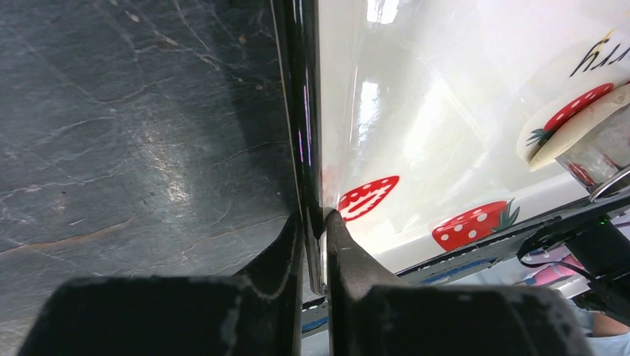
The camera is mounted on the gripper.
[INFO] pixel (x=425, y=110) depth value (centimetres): 12
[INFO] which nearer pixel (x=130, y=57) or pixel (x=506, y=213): pixel (x=130, y=57)
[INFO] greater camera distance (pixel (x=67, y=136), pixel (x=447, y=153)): pixel (x=447, y=153)
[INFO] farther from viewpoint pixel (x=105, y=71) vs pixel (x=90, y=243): pixel (x=90, y=243)
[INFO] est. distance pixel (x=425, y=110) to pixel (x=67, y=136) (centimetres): 11
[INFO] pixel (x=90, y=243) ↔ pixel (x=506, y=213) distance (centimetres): 27
